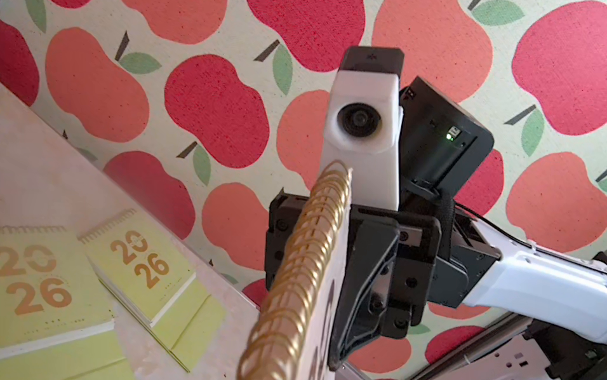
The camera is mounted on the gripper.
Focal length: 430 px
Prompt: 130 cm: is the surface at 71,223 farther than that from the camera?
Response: no

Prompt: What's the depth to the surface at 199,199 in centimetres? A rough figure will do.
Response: about 76 cm

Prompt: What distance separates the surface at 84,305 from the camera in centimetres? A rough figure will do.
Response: about 45 cm

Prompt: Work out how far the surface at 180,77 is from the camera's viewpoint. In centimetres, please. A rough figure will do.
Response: about 69 cm

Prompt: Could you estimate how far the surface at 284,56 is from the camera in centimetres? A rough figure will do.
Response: about 68 cm

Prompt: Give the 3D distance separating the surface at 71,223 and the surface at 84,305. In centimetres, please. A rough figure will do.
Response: about 14 cm

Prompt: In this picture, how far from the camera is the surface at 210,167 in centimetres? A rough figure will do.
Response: about 74 cm

